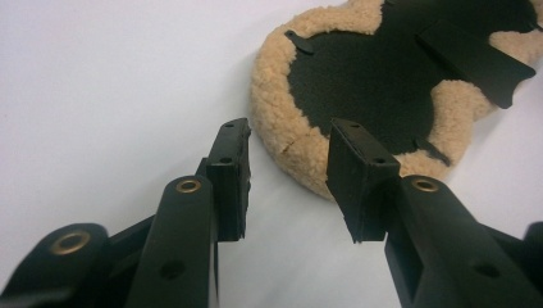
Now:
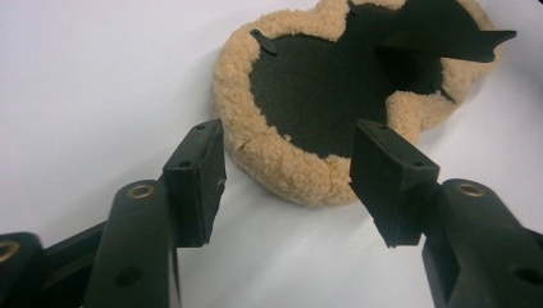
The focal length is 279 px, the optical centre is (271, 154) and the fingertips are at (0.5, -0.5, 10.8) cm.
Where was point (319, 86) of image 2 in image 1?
[359, 82]
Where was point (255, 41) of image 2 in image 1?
[290, 42]
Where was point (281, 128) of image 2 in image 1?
[323, 129]
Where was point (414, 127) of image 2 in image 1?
[466, 117]
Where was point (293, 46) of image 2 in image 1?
[329, 44]
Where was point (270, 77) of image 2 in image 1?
[309, 77]
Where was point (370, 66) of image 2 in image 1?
[411, 56]
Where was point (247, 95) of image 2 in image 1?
[287, 97]
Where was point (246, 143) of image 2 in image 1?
[290, 145]
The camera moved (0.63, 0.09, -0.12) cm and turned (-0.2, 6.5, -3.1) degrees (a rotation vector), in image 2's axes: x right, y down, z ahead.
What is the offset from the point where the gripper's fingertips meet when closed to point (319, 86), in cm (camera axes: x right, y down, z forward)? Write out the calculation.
Match in image 1: (359, 82)
Lens distortion: small
With the camera's turn undone = (359, 82) rotated by (0.2, -6.5, 3.1) degrees = (329, 87)
Disparity in x = 329 - 319 = 10 px
Pixels from centre = 329 - 271 = 58 px
Depth = (focal length * move right - pixels from centre * move ahead) / disparity = (279 * 0.63 - 58 * (-0.12)) / 10 = (175.77 - (-6.96)) / 10 = 182.73 / 10 = 18.3 cm
Right of the camera = (x - centre x) * depth / focal length = (319 - 271) * 18.3 / 279 = 3.1 cm
Down from the camera = (y - centre y) * depth / focal length = (86 - 154) * 18.3 / 279 = -4.5 cm
From the fingertips = (right, down, depth) - fingertips = (3.1, -4.5, 18.3) - (0.5, -0.5, 10.8) = (2.6, -4.0, 7.5) cm
Between the fingers? no
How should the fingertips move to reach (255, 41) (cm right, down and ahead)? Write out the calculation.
Match in image 1: (290, 42)
Lens distortion: small
With the camera's turn undone = (290, 42) rotated by (0.2, -6.5, 3.1) degrees = (264, 41)
Disparity in x = 264 - 255 = 9 px, too small to triangulate
Depth by eye: about 17.1 cm
Right of the camera = (x - centre x) * depth / focal length = (255 - 271) * 17.1 / 279 = -1.0 cm
Down from the camera = (y - centre y) * depth / focal length = (41 - 154) * 17.1 / 279 = -6.9 cm
From the fingertips = (right, down, depth) - fingertips = (-1.0, -6.9, 17.1) - (0.5, -0.5, 10.8) = (-1.5, -6.4, 6.3) cm
Between the fingers? no
